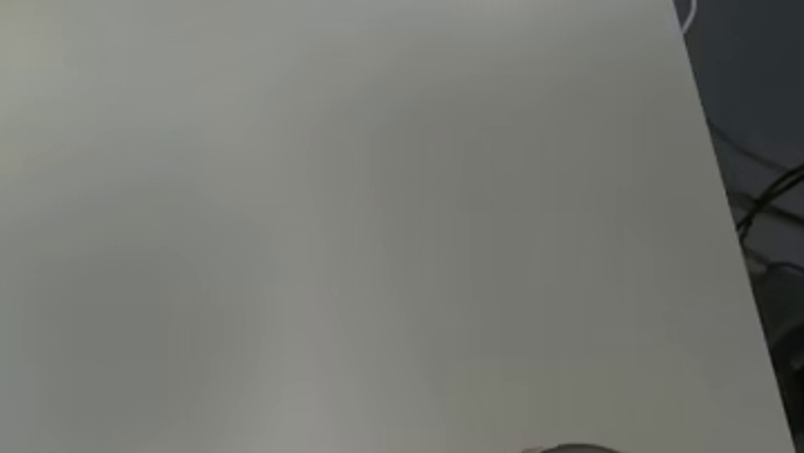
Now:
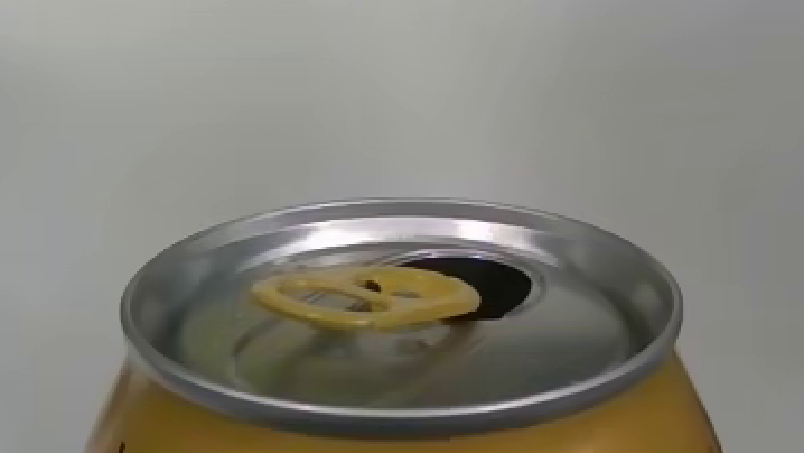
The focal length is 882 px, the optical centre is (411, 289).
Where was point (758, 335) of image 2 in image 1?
[647, 324]
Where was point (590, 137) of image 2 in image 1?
[434, 181]
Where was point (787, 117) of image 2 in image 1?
[625, 125]
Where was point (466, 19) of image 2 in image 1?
[293, 105]
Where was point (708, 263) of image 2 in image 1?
[580, 268]
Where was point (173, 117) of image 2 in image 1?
[11, 246]
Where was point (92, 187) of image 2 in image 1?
out of view
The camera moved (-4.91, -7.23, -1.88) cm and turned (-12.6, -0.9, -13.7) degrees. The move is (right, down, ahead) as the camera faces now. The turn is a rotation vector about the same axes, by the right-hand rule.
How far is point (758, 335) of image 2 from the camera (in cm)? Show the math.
Match in image 1: (647, 324)
Lens distortion: small
Without the rotation = (647, 324) rotated by (12.6, 0.9, 13.7) degrees = (672, 188)
Disparity in y = 188 - 335 = -147 px
Pixels from centre = 188 - 289 = -101 px
Depth = (focal length · move down - pixels from centre · move ahead) / disparity = (882 · (-7.23) - (-101) · (-1.88)) / (-147) = (-6376.86 - 189.88) / (-147) = -6566.74 / (-147) = 44.7 cm
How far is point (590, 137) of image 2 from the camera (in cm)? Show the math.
Match in image 1: (434, 181)
Lens distortion: small
Without the rotation = (434, 181) rotated by (12.6, 0.9, 13.7) degrees = (500, -12)
Disparity in y = -12 - 137 = -149 px
Pixels from centre = -12 - 289 = -301 px
Depth = (focal length · move down - pixels from centre · move ahead) / disparity = (882 · (-7.23) - (-301) · (-1.88)) / (-149) = (-6376.86 - 565.88) / (-149) = -6942.74 / (-149) = 46.6 cm
